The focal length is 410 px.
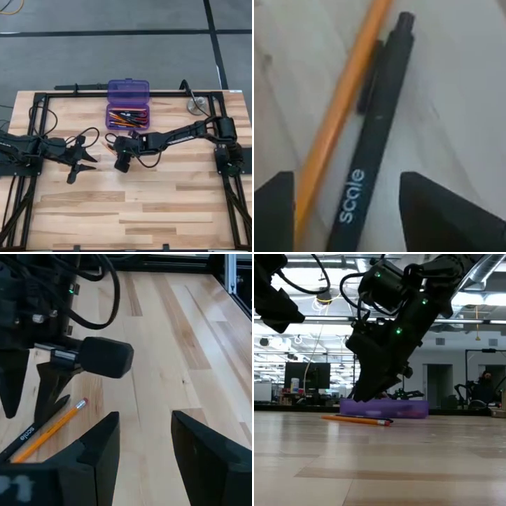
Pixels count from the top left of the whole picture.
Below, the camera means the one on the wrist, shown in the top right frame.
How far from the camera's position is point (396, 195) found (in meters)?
0.149

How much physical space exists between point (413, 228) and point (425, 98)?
72 millimetres

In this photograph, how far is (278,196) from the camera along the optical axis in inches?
3.36

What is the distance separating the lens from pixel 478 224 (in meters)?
0.079

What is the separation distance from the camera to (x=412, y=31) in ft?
0.551

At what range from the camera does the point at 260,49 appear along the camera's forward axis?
6.14 inches

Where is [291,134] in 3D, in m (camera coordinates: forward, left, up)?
(0.149, 0.033, -0.003)

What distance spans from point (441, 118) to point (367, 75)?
32 mm

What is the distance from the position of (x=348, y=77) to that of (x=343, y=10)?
3.1cm

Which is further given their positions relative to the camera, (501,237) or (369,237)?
(369,237)

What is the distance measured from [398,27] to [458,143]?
0.049 m

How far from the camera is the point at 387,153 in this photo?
0.502 ft

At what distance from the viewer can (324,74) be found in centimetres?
15.7

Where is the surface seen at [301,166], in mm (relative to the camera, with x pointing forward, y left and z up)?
(146, 28, -14)

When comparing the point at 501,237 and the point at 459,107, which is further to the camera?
the point at 459,107

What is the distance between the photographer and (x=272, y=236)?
2.80 inches
